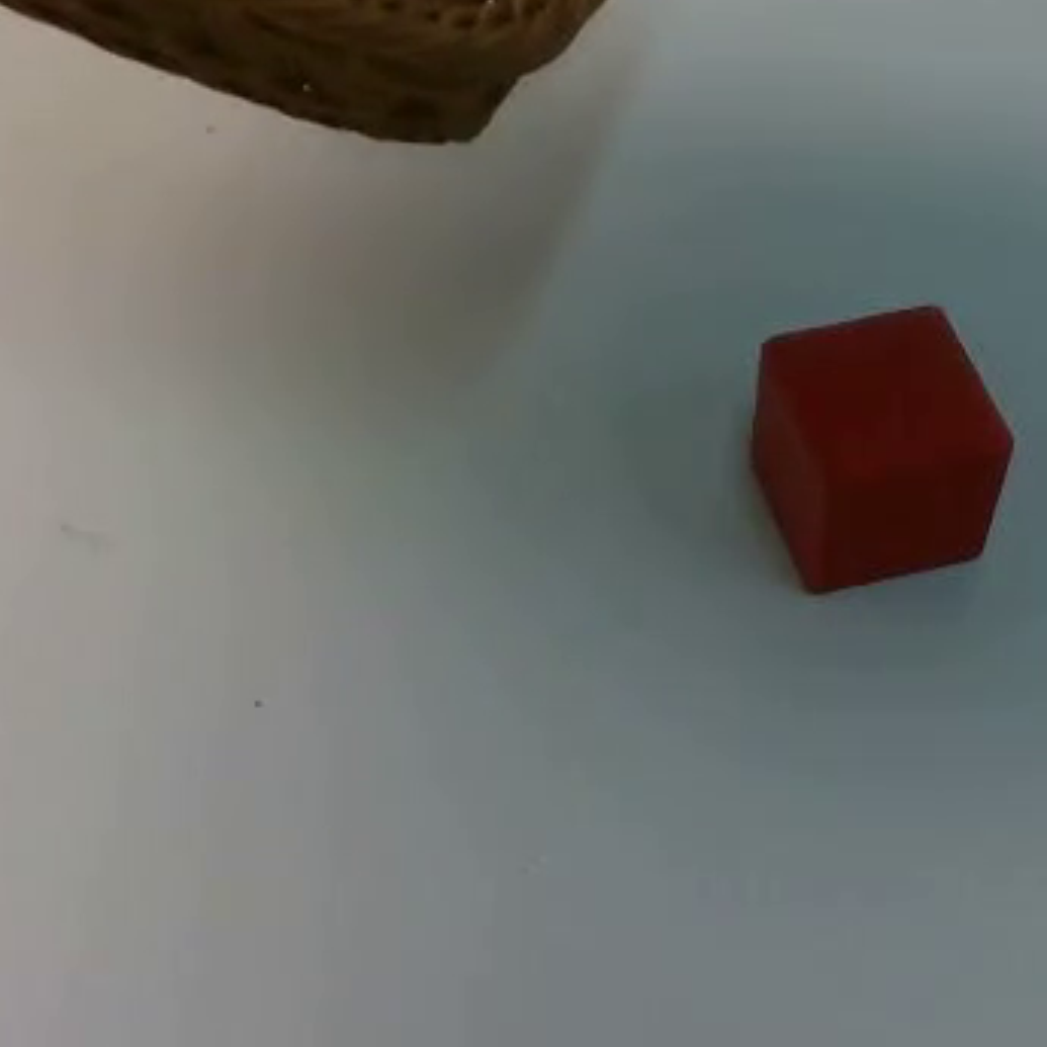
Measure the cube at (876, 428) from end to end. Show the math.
True span ≈ 6.8 cm
Edge pixels: (853, 318), (908, 573)
Span in the image = √((908 - 853)² + (573 - 318)²) = 261 px
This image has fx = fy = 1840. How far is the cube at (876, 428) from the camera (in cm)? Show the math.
Depth = focal length × true span / span in the image = 1840 × 6.8 / 261 = 47.9 cm
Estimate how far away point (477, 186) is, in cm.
58.6
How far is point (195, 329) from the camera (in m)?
0.541
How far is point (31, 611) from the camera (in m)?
0.474
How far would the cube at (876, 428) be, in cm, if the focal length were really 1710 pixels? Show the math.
Depth = focal length × true span / span in the image = 1710 × 6.8 / 261 = 44.6 cm
